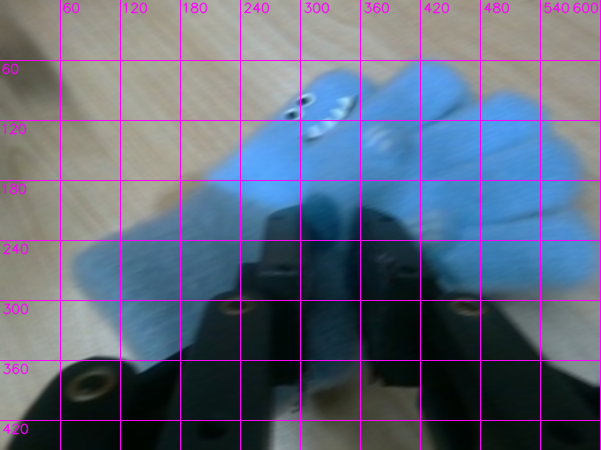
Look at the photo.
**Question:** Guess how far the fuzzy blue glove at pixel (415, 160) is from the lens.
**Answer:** The camera is 10.2 cm from the fuzzy blue glove at pixel (415, 160).

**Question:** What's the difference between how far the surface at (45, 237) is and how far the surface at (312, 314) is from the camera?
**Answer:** The surface at (45, 237) sits 4.6 cm further back.

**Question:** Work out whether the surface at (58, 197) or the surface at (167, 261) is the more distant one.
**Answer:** The surface at (58, 197) is deeper.

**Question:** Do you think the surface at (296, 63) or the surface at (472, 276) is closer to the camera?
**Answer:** The surface at (472, 276), by the look of it.

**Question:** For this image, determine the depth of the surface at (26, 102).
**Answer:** Looks like 15.9 cm.

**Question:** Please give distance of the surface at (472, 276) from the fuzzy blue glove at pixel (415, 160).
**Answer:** roughly 3.1 cm

